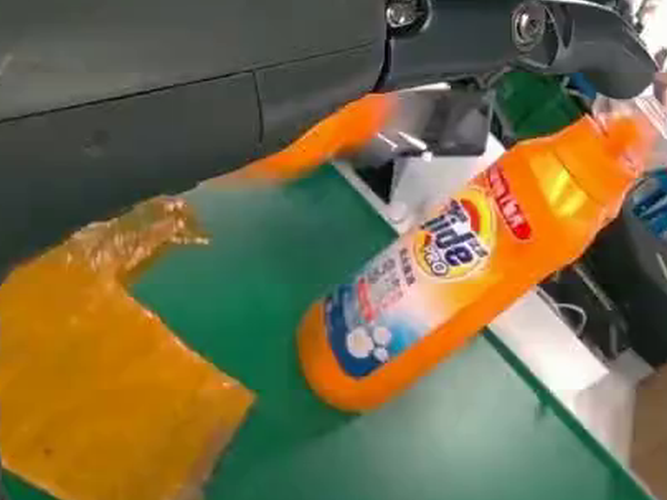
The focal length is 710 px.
Between pixel <548, 337> and pixel <652, 127>, the nearer to the camera turns out to be pixel <652, 127>.
Relative to the camera, pixel <477, 254> sits at a depth of 425 mm.
The direct distance between pixel <499, 225> and pixel <477, 254> works out to 22 mm.
In camera coordinates, pixel <246, 183> has a depth of 632 mm.
